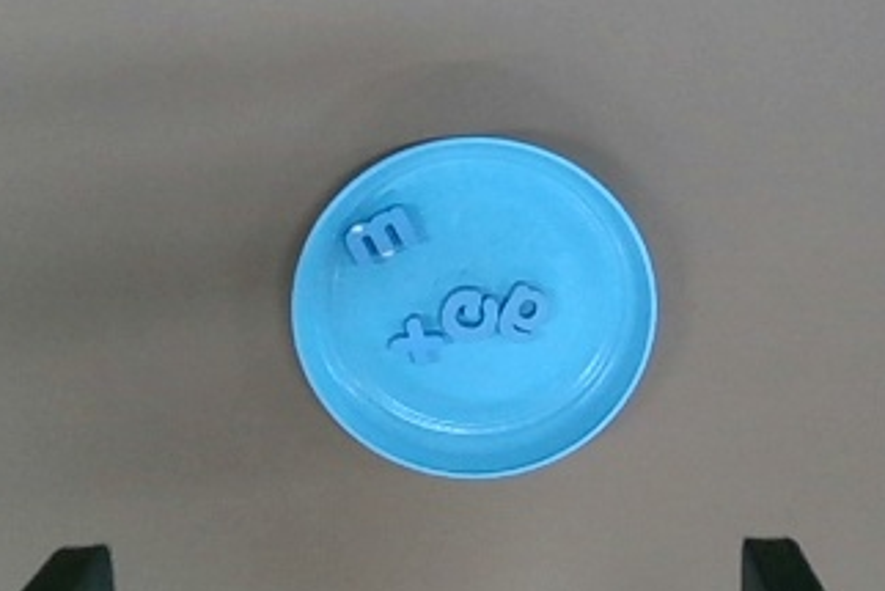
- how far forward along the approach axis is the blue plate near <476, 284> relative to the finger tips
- 42.6 cm
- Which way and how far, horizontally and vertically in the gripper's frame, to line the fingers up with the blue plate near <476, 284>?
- right by 0.3 cm and down by 5.2 cm
